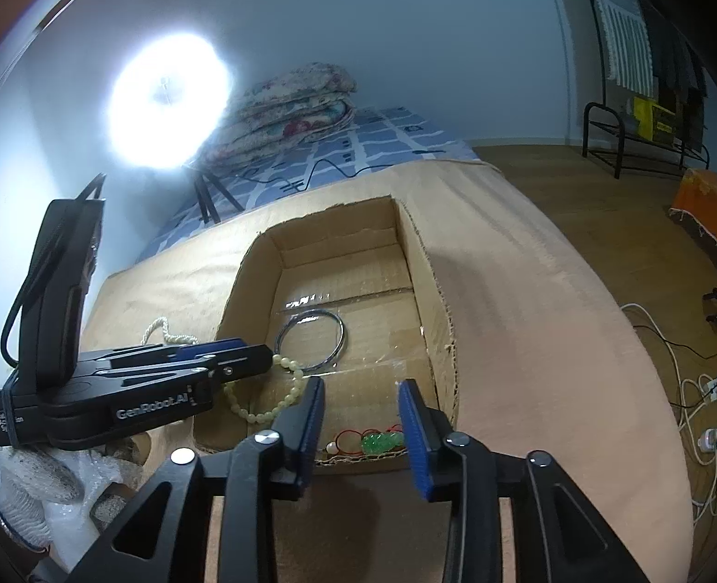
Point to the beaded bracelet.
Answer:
[282,399]

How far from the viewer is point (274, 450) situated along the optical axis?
0.224 feet

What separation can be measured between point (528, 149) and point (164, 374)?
6.317ft

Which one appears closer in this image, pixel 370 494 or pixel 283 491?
pixel 283 491

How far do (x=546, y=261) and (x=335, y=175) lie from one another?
49.7 centimetres

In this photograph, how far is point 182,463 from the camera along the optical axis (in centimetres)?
5.6

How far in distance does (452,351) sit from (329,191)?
435 millimetres

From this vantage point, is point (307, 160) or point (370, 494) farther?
point (307, 160)

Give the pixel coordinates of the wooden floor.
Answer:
(657,364)

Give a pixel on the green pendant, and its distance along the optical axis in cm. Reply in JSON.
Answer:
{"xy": [379, 441], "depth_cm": 17.1}

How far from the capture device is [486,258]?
11.41 inches

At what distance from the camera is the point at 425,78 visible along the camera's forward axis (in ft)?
3.926

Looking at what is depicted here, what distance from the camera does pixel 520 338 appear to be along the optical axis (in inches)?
8.34

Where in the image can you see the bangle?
(339, 346)

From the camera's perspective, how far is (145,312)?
40.7cm

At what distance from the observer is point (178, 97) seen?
1.325 feet

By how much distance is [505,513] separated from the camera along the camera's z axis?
120mm

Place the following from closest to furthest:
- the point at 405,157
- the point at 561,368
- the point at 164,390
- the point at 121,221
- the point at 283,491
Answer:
the point at 283,491 < the point at 164,390 < the point at 561,368 < the point at 405,157 < the point at 121,221

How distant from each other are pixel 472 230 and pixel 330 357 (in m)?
0.233

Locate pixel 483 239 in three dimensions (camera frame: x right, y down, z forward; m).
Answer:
(0.150, -0.064, 0.313)

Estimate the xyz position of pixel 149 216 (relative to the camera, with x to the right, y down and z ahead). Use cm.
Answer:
(-74.3, -28.3, 78.5)
